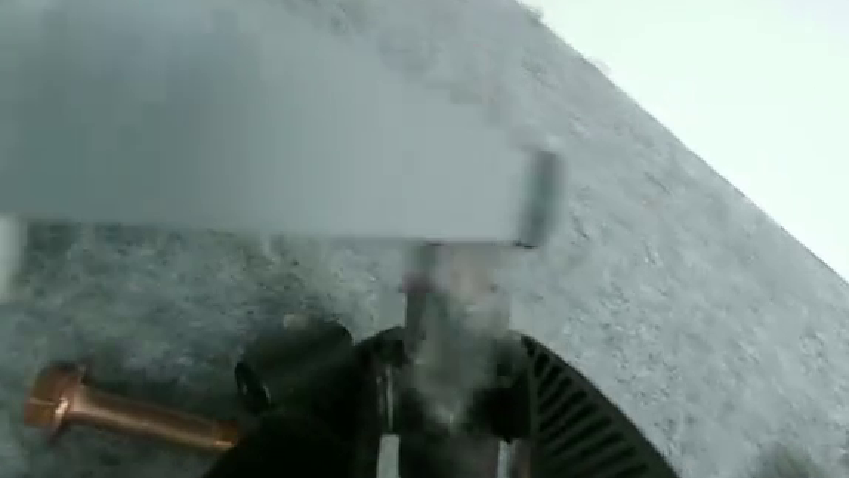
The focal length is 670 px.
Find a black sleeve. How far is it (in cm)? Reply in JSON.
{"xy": [445, 449], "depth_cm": 11.8}
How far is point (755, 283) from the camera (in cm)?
38.2
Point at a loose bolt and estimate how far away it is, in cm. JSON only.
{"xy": [117, 413], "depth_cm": 17.4}
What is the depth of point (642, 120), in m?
0.45
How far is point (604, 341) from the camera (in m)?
0.29
